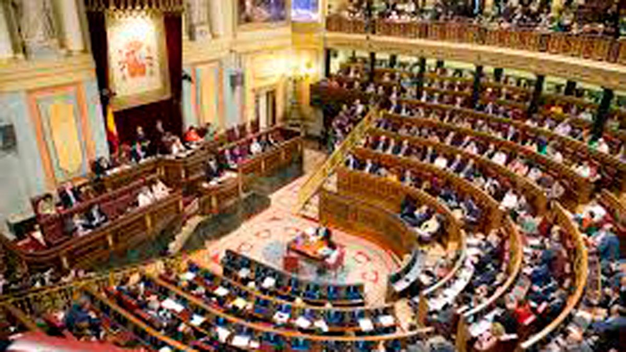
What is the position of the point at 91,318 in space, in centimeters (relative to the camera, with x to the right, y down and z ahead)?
(-402, 259, 905)

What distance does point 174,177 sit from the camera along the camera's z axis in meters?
15.3

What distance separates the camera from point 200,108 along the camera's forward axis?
17.3 meters

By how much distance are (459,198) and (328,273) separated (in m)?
4.10

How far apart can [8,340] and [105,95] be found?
13.0 meters

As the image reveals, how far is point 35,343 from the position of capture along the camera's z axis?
180 cm

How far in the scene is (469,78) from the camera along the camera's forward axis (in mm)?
19406

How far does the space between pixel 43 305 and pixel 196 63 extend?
9358mm

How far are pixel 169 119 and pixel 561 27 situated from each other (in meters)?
12.4

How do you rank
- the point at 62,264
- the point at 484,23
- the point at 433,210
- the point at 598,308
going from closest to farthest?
1. the point at 598,308
2. the point at 62,264
3. the point at 433,210
4. the point at 484,23

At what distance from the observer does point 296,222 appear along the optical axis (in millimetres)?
15094

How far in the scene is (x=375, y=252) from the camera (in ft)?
45.6

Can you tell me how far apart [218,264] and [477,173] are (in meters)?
7.37

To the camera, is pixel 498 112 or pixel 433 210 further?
pixel 498 112

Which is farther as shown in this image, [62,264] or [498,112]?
[498,112]

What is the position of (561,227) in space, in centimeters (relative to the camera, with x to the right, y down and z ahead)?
(556, 116, 1120)

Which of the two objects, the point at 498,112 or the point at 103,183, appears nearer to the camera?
the point at 103,183

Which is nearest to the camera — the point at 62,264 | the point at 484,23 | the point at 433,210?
the point at 62,264

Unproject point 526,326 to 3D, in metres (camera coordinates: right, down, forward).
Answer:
(3.62, 2.56, 8.48)

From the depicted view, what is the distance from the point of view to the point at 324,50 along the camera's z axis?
813 inches

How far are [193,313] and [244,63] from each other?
1129cm

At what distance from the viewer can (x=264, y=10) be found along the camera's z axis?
62.0ft

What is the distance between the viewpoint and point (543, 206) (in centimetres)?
1215
